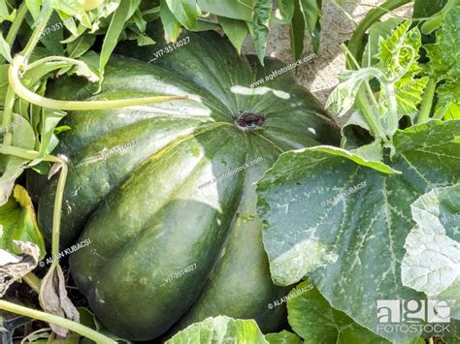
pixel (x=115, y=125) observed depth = 4.5 ft
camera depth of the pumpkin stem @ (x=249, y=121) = 4.6 ft
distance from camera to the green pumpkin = 4.4 ft
